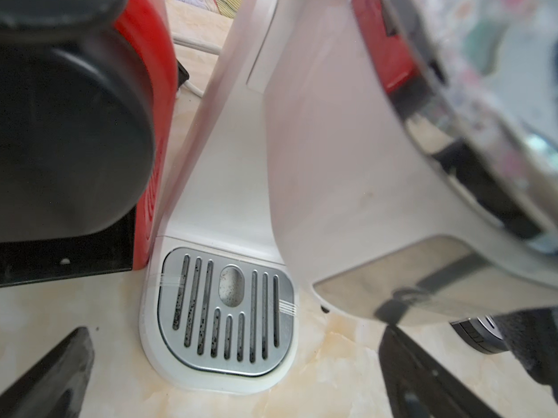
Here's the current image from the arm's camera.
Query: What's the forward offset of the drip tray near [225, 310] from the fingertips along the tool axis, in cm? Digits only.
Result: 8.3
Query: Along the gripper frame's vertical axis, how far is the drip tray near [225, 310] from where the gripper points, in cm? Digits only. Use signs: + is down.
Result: 8.4
